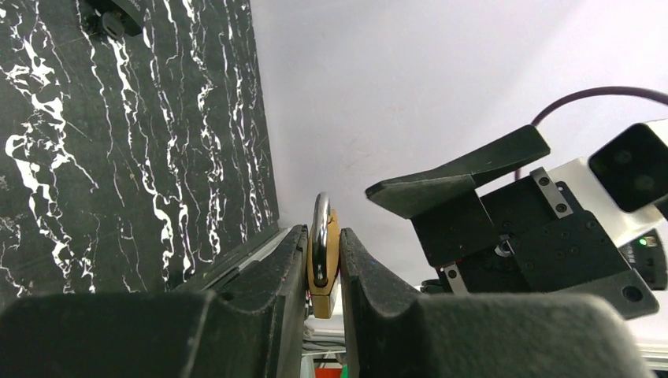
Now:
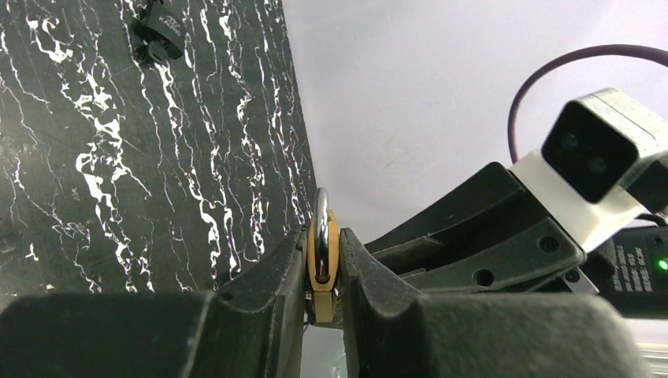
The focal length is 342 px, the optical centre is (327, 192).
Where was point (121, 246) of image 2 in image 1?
[60, 245]
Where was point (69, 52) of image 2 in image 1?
[2, 12]
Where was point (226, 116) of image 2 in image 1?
[185, 105]
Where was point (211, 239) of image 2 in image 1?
[164, 238]
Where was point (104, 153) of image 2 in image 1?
[42, 136]
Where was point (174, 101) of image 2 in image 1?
[129, 83]
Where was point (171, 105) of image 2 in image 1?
[125, 88]
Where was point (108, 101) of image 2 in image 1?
[49, 76]
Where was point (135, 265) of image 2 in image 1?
[76, 267]
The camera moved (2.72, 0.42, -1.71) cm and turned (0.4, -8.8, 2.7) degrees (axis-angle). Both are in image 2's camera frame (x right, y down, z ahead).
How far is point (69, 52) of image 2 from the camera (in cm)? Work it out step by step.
In image 1: (2, 12)
Lens distortion: small
Corrected for the turn = (2, 12) rotated by (-0.4, 8.8, -2.7) degrees = (84, 49)
Parallax in x = 84 - 69 = 15 px
Pixels from centre = 84 - 327 = -243 px
Depth = (focal length * move right - pixels from centre * move ahead) / parallax = (342 * 2.72 - (-243) * (-1.71)) / 15 = (930.24 - 415.53) / 15 = 514.71 / 15 = 34.3 cm
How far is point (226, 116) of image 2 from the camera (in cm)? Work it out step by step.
In image 1: (185, 105)
Lens distortion: small
Corrected for the turn = (185, 105) rotated by (-0.4, 8.8, -2.7) degrees = (240, 117)
Parallax in x = 240 - 226 = 14 px
Pixels from centre = 240 - 327 = -87 px
Depth = (focal length * move right - pixels from centre * move ahead) / parallax = (342 * 2.72 - (-87) * (-1.71)) / 14 = (930.24 - 148.77) / 14 = 781.47 / 14 = 55.8 cm
